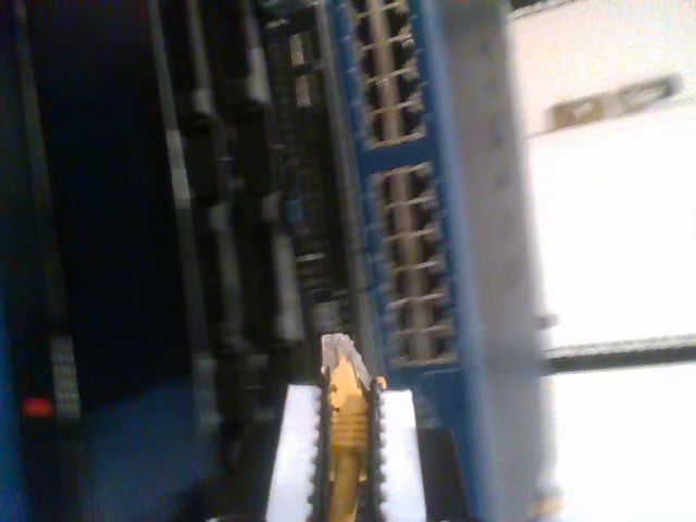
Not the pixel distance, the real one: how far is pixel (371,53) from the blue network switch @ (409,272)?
Straight line: 9.8 centimeters.
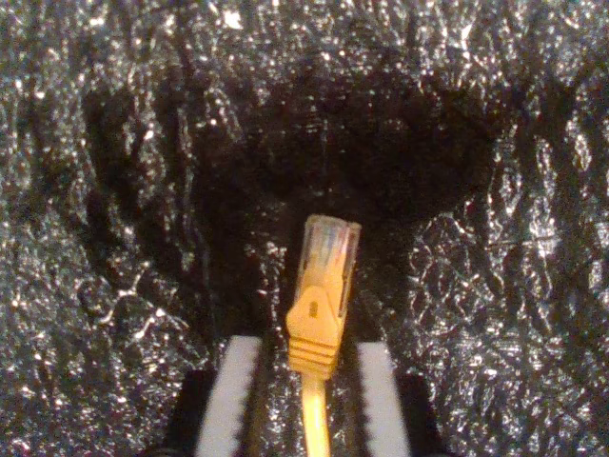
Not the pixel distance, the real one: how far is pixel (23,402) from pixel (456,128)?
Straight line: 12.2 centimeters.
